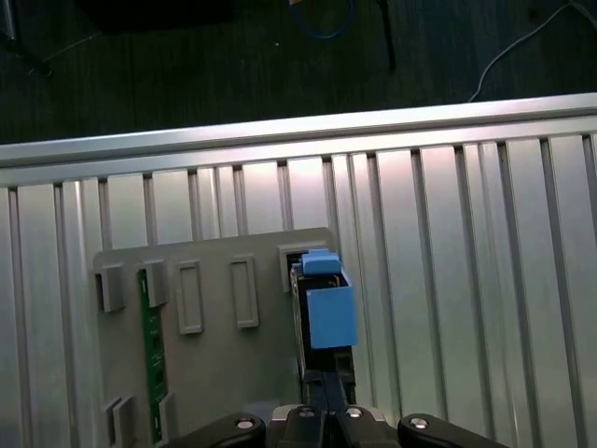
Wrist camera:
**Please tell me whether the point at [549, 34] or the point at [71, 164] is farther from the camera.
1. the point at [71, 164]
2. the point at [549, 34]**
2

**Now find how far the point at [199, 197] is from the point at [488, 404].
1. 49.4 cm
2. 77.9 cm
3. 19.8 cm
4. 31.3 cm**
4

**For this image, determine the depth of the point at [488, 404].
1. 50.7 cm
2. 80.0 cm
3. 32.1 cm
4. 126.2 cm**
3

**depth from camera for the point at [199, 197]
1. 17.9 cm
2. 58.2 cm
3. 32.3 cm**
3

